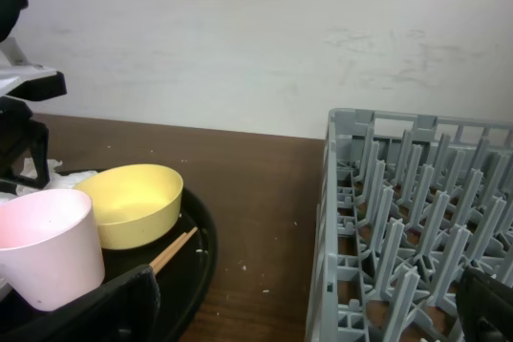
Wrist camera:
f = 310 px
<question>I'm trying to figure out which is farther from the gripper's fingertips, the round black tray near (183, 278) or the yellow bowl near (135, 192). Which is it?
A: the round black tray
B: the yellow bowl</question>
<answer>B</answer>
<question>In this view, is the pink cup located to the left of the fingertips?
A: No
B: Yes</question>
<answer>B</answer>
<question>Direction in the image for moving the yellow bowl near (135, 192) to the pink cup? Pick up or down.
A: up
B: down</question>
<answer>B</answer>
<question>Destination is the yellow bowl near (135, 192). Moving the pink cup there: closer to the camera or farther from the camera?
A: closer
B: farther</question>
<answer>B</answer>
